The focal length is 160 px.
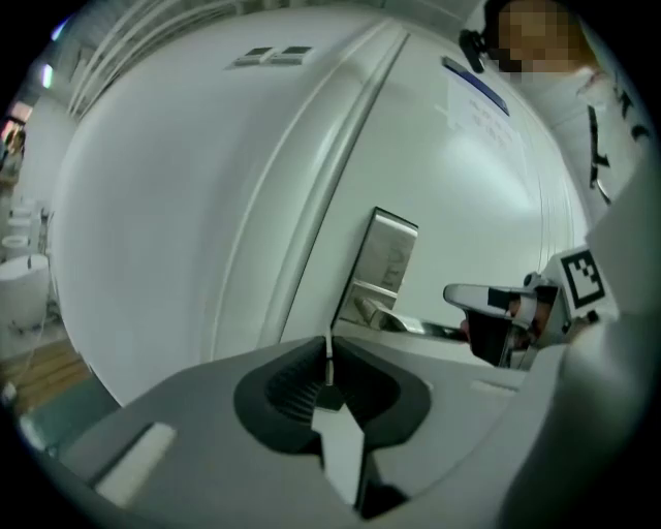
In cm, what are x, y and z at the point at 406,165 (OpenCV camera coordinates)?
(11.1, -14.4, 19.3)

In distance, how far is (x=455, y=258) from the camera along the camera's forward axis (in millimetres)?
201

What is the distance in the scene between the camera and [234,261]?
0.578 ft

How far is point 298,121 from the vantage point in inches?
6.64

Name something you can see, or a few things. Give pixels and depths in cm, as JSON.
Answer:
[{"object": "brushed-steel rectangular door lock", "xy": [384, 258], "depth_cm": 18.8}, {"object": "small flat metal key", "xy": [328, 365], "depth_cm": 9.7}]

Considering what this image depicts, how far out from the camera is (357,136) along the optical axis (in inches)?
7.43

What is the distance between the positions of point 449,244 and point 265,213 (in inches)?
10.24

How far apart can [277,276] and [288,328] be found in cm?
7.2

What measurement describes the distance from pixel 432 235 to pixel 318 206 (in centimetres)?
16.4

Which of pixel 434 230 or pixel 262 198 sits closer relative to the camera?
pixel 262 198

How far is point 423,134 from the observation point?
0.19m

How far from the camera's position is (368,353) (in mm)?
77

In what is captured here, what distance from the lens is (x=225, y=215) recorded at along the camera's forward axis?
0.603ft

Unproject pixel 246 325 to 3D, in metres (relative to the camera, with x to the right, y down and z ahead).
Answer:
(-0.116, 0.086, 0.191)

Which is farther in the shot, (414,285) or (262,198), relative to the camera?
(414,285)

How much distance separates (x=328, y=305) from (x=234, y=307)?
12.7 centimetres

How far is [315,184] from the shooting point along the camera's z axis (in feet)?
0.62
